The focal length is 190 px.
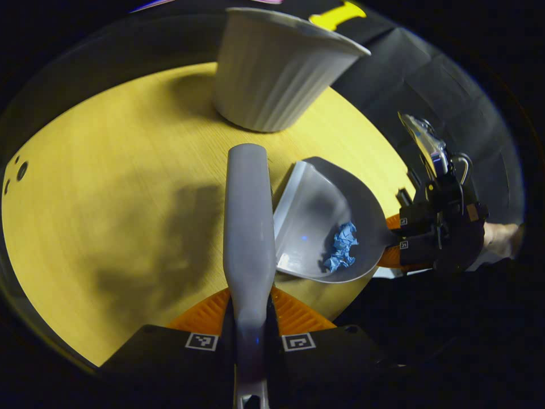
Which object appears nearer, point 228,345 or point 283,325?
point 228,345

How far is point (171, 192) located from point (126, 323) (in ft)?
0.72

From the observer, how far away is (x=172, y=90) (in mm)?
250

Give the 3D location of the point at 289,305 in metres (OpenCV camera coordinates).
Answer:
(0.014, 0.080, 0.109)

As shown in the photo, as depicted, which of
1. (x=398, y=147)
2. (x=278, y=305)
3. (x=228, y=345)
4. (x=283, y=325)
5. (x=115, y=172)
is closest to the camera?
(x=228, y=345)

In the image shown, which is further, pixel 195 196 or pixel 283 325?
pixel 195 196

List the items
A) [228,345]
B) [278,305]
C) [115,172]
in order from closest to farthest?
[228,345] < [278,305] < [115,172]

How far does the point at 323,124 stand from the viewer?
1.192 ft

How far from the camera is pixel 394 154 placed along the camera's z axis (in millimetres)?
454

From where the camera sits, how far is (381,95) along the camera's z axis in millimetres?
476

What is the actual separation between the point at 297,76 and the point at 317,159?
145 mm

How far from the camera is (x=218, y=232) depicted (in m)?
0.21

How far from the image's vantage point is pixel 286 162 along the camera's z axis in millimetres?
286

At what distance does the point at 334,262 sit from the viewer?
0.792 feet

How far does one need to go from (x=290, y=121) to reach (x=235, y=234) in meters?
0.25

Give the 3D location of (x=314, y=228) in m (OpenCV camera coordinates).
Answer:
(0.061, 0.039, 0.258)

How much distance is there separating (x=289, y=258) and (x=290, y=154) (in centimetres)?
18.7

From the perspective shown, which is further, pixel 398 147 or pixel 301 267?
pixel 398 147

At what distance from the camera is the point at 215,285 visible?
192mm

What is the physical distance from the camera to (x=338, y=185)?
28.2 centimetres

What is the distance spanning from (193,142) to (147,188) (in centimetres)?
10.5

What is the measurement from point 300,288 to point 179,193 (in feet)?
0.73

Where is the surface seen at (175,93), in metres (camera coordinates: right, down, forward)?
(-0.177, -0.247, 0.250)
